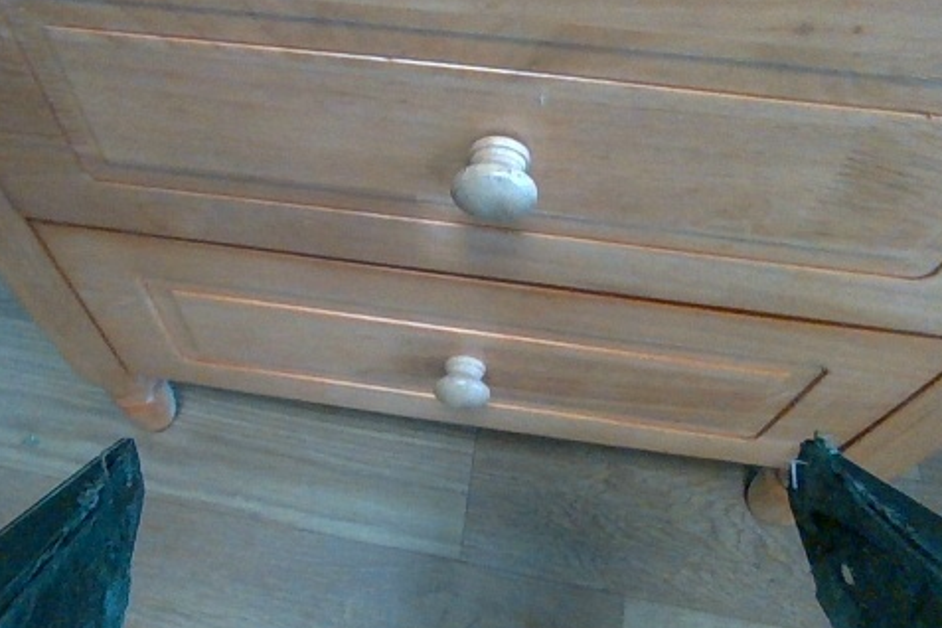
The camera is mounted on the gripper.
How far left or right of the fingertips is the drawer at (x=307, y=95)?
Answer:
Probably 0.032 m to the left.
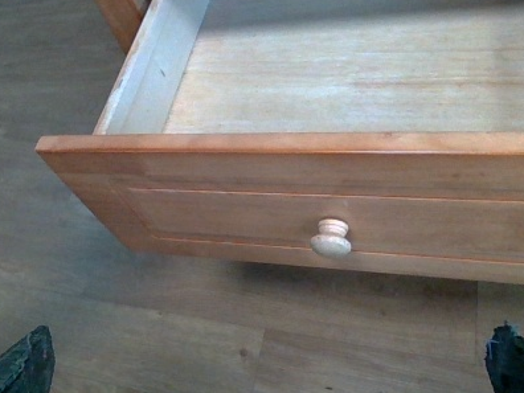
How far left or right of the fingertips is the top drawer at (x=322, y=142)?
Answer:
Probably 0.045 m to the right.
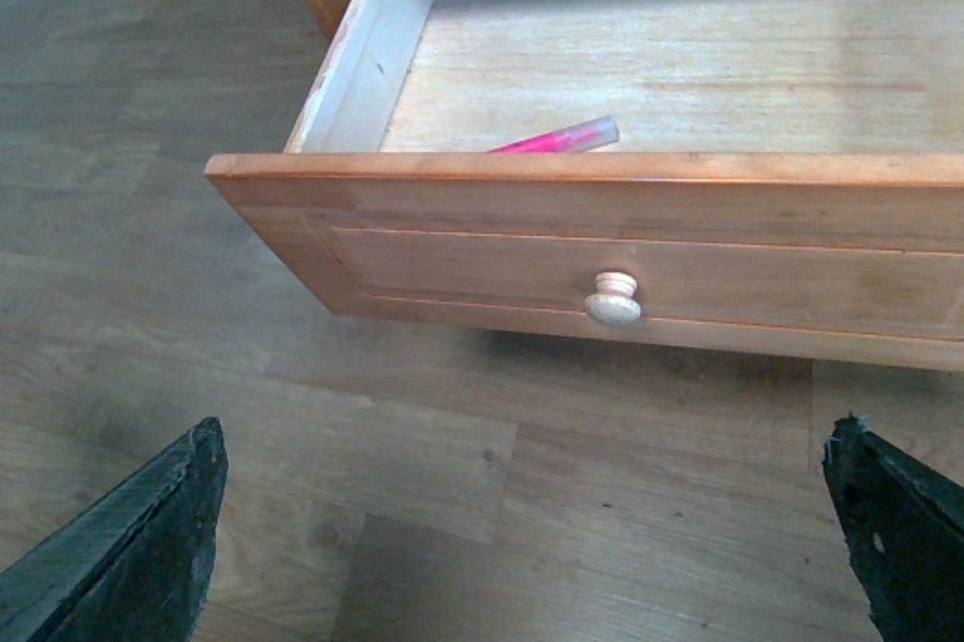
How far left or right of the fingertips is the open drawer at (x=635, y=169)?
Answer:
Probably 0.058 m to the right.
